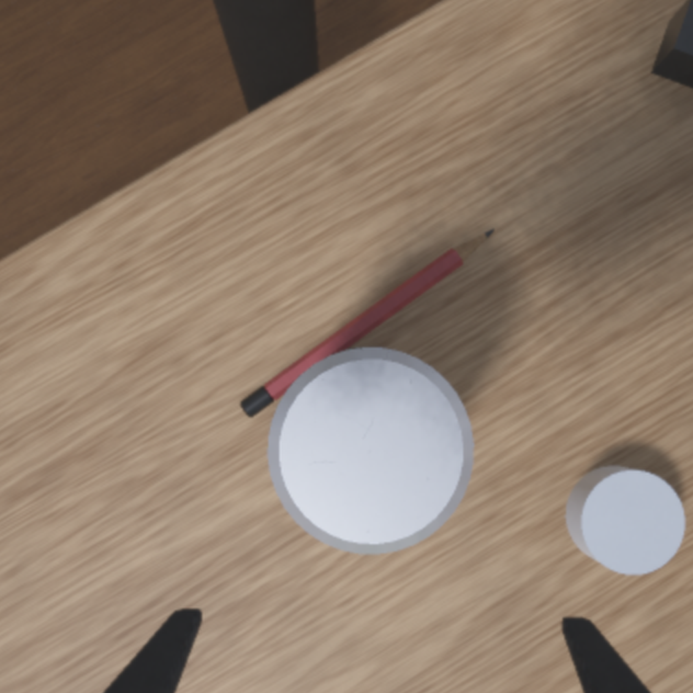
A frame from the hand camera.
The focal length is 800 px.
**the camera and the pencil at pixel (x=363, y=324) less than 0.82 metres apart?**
yep

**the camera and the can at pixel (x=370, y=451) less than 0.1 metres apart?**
nope

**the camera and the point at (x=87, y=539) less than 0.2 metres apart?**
nope

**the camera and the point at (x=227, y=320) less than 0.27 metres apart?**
nope

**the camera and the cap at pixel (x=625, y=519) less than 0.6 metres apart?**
yep

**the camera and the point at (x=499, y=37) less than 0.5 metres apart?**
yep

